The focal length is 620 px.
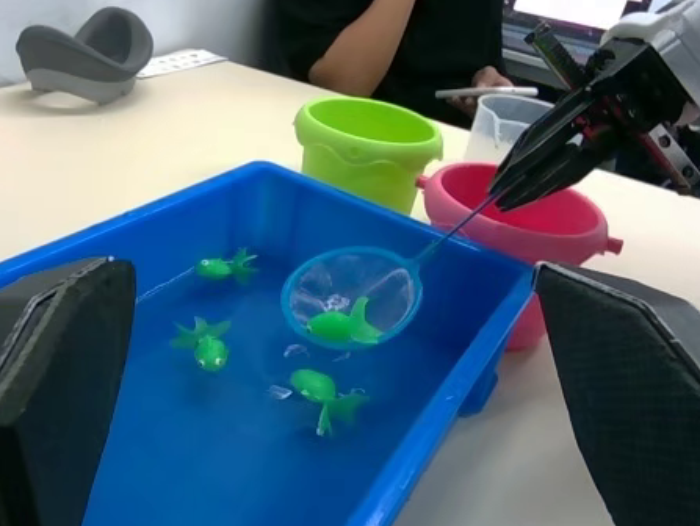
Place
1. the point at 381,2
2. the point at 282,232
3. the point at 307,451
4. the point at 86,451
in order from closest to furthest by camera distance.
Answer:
the point at 86,451 < the point at 307,451 < the point at 282,232 < the point at 381,2

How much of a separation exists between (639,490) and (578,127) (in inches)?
10.73

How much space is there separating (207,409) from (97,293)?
235mm

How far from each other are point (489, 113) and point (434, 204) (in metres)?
0.199

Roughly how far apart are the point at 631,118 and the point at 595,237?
7.6 centimetres

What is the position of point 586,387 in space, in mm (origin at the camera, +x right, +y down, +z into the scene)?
(32, 17, 86)

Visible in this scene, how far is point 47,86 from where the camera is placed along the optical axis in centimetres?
68.5

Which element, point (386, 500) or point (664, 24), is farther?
point (664, 24)

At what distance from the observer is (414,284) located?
33.0 cm

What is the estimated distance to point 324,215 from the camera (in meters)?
0.387

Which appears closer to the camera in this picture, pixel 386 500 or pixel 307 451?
pixel 386 500

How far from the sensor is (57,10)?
0.730m

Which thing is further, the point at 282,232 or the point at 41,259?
the point at 282,232

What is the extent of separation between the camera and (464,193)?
43.2 cm

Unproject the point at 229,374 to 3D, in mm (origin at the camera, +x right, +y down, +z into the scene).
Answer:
(-64, 59, 321)

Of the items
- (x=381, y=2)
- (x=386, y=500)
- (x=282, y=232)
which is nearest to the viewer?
(x=386, y=500)

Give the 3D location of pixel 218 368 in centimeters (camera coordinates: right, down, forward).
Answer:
(-7.0, 5.5, 31.9)

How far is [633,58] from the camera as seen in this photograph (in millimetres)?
294

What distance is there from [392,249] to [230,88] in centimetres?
56.7

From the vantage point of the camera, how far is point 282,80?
911mm

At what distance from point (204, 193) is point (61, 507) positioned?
31.5 cm

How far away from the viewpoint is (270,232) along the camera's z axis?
1.356ft

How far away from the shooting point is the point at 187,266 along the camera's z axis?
38.0 centimetres
